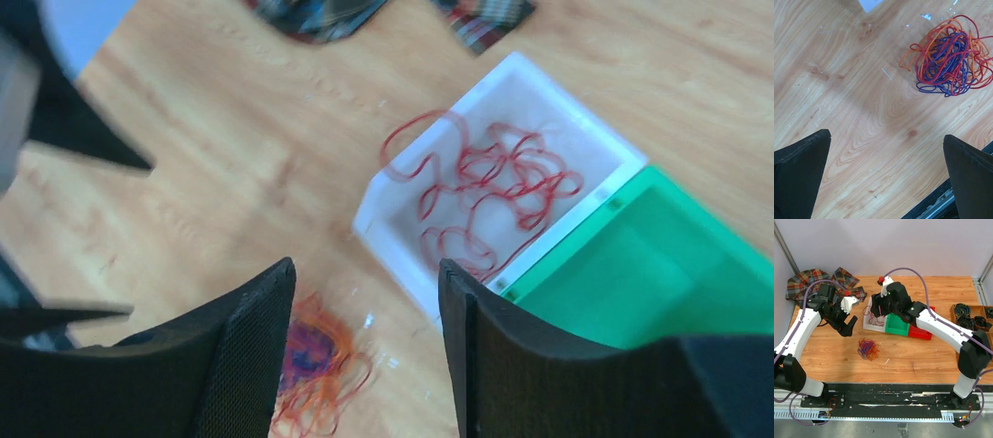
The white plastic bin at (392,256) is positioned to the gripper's right.
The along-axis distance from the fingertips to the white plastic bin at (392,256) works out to 9.9 cm.
